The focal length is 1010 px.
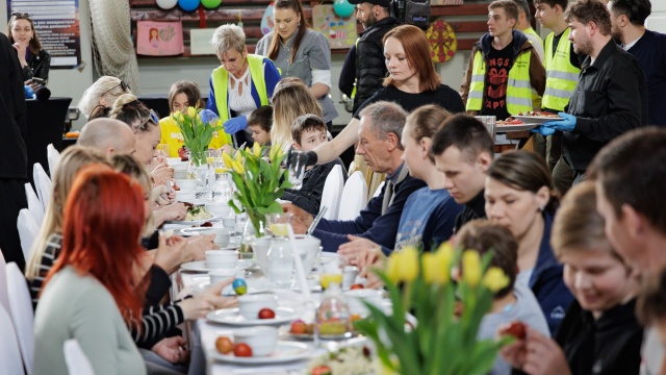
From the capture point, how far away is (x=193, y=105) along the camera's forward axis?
24.3ft

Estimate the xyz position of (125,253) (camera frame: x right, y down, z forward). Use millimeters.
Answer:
(-490, 156, 2391)

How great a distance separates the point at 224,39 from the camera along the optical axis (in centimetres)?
681

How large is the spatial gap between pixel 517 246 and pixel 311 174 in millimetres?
3017

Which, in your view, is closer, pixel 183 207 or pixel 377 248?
pixel 377 248

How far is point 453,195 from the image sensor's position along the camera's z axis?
3072mm

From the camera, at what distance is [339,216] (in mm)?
4871

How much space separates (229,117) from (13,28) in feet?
11.3

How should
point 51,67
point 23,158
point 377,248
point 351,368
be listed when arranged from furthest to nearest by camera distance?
point 51,67
point 23,158
point 377,248
point 351,368

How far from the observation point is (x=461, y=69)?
455 inches

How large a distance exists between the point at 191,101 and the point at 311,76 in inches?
37.4

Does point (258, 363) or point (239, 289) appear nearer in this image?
point (258, 363)

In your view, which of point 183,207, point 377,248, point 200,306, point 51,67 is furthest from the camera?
point 51,67

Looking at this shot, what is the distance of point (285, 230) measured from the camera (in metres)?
3.09

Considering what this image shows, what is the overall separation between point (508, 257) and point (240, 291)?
919 mm

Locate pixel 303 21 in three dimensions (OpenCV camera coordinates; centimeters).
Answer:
(-22, -125, 761)

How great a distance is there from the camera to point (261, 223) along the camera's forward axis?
3535 mm

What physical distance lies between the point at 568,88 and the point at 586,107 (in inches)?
76.1

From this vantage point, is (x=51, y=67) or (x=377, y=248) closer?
(x=377, y=248)

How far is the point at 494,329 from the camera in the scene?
2.18 metres

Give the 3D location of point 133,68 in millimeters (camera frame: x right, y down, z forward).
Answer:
(-2206, -1319, 11203)

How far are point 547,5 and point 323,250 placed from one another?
4.47 meters

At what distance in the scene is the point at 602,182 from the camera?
166 cm
